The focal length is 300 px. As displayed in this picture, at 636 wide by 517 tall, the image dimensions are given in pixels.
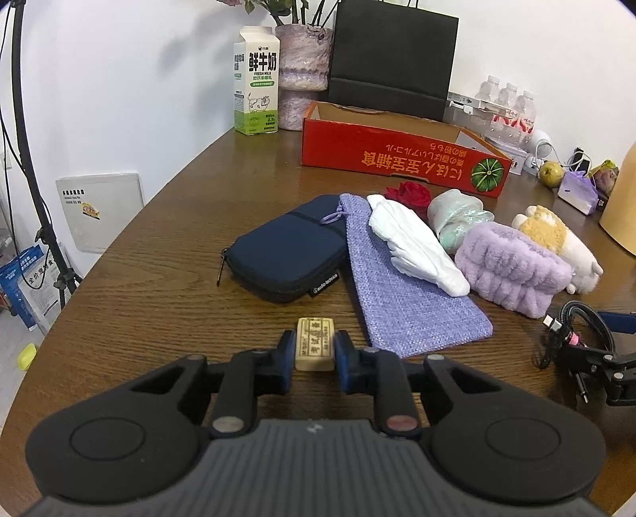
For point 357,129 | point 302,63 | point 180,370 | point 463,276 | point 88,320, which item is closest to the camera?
point 180,370

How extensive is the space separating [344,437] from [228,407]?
0.030 metres

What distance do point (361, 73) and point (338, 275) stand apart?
50.7cm

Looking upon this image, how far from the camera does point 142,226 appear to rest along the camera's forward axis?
0.873ft

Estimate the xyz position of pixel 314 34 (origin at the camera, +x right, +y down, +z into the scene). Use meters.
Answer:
(-0.004, -0.455, 0.457)

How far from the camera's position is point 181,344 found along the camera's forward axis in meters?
0.165

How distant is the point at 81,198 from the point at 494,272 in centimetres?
117.1

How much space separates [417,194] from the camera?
287 millimetres

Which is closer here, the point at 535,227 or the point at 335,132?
the point at 535,227

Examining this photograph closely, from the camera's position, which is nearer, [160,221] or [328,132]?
[160,221]

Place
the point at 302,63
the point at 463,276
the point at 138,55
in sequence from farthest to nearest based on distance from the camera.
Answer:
the point at 138,55, the point at 302,63, the point at 463,276

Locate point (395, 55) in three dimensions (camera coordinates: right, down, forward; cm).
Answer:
(16.3, -43.2, 48.6)

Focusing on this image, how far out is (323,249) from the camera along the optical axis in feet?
0.691

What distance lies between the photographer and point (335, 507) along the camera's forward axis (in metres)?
0.036

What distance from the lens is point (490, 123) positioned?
0.547m

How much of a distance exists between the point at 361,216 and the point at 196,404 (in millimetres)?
188

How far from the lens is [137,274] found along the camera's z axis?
0.688ft

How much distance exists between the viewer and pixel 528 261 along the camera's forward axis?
179 mm

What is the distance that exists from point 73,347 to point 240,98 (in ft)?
1.757

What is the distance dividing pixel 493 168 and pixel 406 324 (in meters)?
0.345

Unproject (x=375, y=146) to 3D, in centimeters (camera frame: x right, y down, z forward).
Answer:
(8.2, -16.4, 38.4)

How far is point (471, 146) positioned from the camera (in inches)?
19.83
